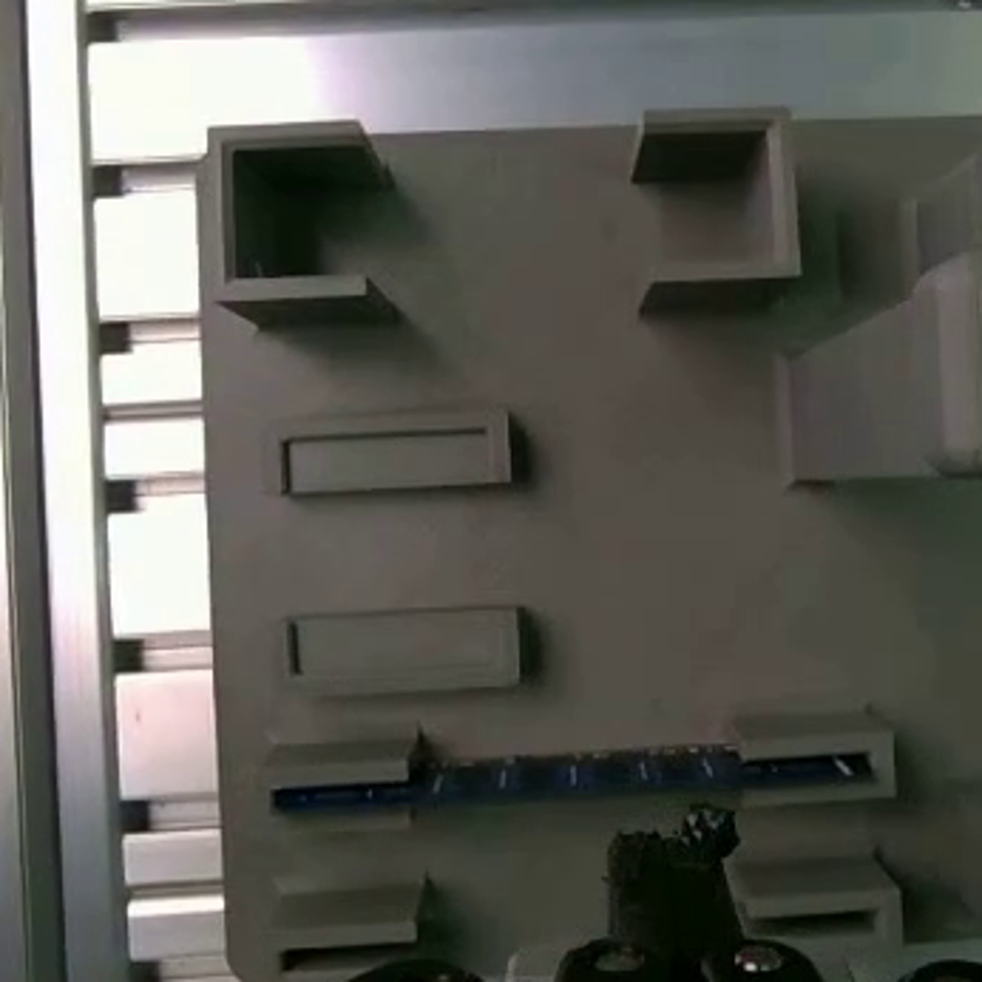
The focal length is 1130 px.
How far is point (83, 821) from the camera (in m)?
0.276
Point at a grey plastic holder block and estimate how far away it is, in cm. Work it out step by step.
Pixel: (381, 452)
Edge pixels: (270, 458), (508, 445)
Size in the image = sqrt((508 - 270)**2 + (458 - 445)**2) = 238 px
Physical size ~ 5.6 cm
Distance from the camera = focal length * physical size / size in the image = 1130 * 5.6 / 238 = 26.6 cm
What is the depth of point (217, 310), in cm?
27.6
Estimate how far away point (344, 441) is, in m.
0.266
